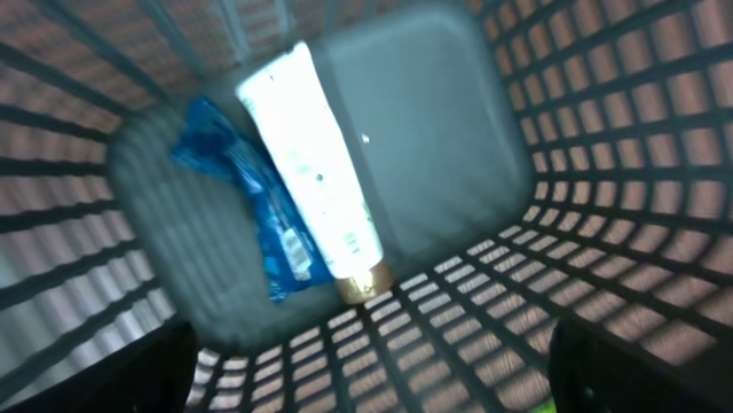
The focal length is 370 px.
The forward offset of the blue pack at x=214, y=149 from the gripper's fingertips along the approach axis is 20.7 cm.
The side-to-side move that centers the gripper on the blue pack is 11.8 cm to the left.
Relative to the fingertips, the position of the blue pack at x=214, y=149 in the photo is higher.
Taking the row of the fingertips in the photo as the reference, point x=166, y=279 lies above it.
